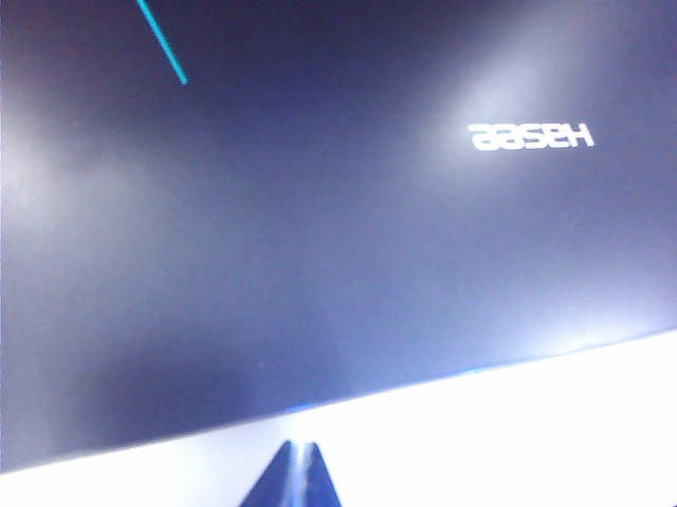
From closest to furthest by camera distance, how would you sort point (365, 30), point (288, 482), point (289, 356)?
1. point (288, 482)
2. point (289, 356)
3. point (365, 30)

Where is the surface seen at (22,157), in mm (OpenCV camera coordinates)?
(-82, -24, 121)

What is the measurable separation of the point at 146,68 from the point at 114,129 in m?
0.02

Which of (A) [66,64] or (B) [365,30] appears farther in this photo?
(B) [365,30]

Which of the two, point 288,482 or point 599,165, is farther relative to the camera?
point 599,165

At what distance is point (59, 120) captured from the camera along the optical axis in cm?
12.8

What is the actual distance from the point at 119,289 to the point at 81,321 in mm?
10

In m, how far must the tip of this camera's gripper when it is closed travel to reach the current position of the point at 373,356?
0.04

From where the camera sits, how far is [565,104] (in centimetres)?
18.0

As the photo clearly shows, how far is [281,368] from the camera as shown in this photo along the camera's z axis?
0.12m

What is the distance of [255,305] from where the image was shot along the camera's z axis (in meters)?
0.12

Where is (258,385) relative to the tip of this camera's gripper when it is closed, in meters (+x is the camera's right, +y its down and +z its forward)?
(-0.012, -0.007, 0.020)

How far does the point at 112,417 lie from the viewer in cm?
10.5

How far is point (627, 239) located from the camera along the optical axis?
6.53 inches

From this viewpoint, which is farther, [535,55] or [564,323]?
[535,55]

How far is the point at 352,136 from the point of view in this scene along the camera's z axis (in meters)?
0.15

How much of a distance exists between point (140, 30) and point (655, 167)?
0.606 ft

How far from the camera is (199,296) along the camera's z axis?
12.1 cm

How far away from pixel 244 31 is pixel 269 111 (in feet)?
0.10

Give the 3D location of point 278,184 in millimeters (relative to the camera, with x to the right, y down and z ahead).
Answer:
(-20, -20, 139)

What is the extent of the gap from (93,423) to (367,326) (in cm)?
6.7

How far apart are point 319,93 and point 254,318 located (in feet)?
0.25

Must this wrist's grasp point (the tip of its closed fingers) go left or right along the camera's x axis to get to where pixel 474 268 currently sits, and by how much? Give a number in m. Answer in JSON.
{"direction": "right", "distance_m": 0.048}

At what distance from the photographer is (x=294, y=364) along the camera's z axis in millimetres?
120

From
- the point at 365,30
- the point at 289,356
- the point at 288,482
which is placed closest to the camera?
the point at 288,482

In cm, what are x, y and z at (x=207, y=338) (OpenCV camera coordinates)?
(-3.4, 2.0, 11.7)
